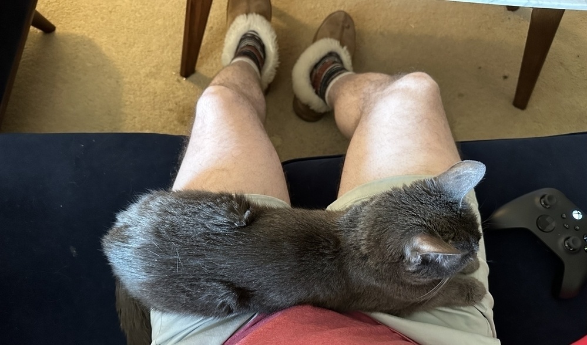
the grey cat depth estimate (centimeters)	69
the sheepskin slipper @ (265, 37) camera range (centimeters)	111
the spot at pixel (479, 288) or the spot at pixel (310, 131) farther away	spot at pixel (310, 131)
